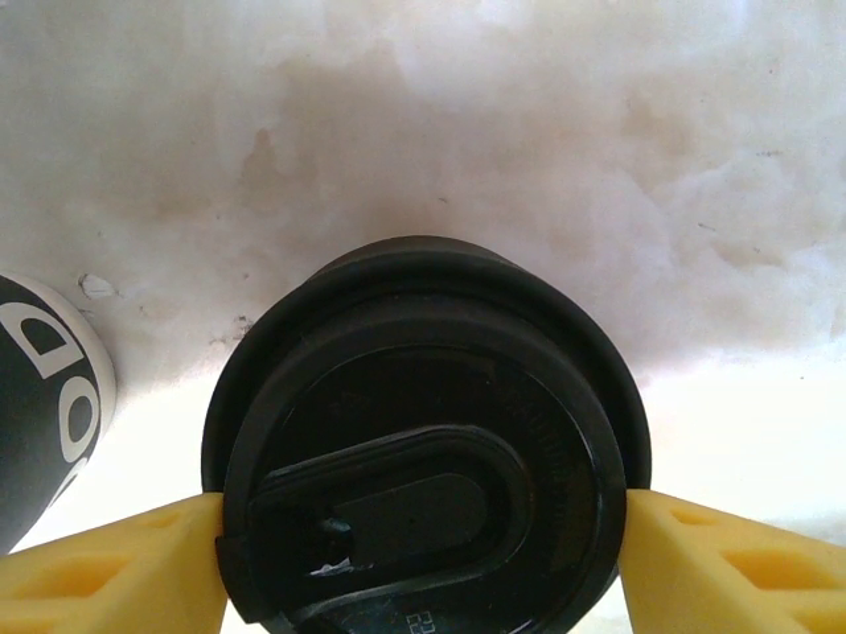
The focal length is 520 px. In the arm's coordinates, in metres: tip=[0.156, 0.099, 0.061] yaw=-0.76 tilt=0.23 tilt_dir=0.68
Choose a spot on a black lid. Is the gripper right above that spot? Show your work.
Black lid: pixel (423, 451)
Where the gripper would land: (426, 518)
Offset right in the picture ≈ 0.000 m
Offset up in the picture ≈ 0.016 m
Picture right, in the arm's axes = (cos(yaw), sin(yaw)) = (cos(-0.76), sin(-0.76)) = (0.725, -0.689)
Picture up, in the arm's axes = (-sin(yaw), cos(yaw)) = (0.689, 0.725)
Move = offset right · picture right + offset up · picture up = 0.000 · (0.725, -0.689) + 0.016 · (0.689, 0.725) = (0.011, 0.012) m
Target = tip + move = (0.156, 0.099) + (0.011, 0.012) = (0.167, 0.111) m
Length of the move = √(0.011² + 0.012²) = 0.016 m
Lined up (within 0.02 m)? 0.016 < 0.02, so yes
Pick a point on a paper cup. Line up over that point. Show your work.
Paper cup: pixel (40, 398)
Where the gripper would land: (426, 518)
Offset right in the picture ≈ -0.080 m
Offset up in the picture ≈ 0.017 m
Picture right, in the arm's axes = (cos(yaw), sin(yaw)) = (cos(-0.76), sin(-0.76)) = (0.725, -0.689)
Picture up, in the arm's axes = (-sin(yaw), cos(yaw)) = (0.689, 0.725)
Move = offset right · picture right + offset up · picture up = -0.080 · (0.725, -0.689) + 0.017 · (0.689, 0.725) = (-0.046, 0.067) m
Target = tip + move = (0.156, 0.099) + (-0.046, 0.067) = (0.110, 0.166) m
Length of the move = √((-0.046)² + 0.067²) = 0.081 m
Lined up already (within 0.02 m)? 0.081 ≥ 0.02, so no
